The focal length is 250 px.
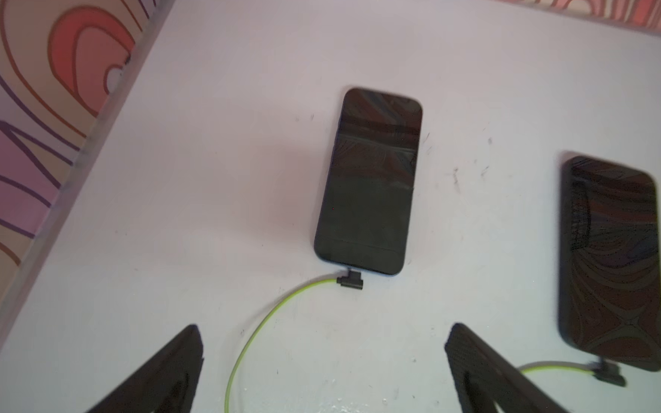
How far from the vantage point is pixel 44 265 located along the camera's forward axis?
188 millimetres

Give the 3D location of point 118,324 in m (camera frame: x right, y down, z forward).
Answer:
(-0.156, 0.081, 0.182)

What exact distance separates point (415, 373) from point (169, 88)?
30.6 cm

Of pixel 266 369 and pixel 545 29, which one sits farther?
pixel 545 29

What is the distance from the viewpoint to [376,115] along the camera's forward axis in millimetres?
221

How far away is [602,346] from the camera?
193 mm

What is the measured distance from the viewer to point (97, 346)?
17.8cm

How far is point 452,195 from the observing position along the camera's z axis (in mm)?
219

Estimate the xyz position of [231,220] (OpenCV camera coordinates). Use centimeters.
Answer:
(-8.1, 1.0, 20.3)

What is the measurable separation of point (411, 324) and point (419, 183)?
0.348 feet

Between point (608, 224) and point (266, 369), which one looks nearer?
point (266, 369)

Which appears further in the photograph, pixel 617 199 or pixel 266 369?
pixel 617 199

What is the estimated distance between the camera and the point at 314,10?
258 mm

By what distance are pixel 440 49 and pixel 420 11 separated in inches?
1.98

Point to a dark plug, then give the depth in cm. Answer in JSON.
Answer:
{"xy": [351, 282], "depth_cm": 19.2}

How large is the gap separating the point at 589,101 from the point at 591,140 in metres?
0.041

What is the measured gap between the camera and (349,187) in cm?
20.7

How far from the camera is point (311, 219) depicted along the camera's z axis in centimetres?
20.7
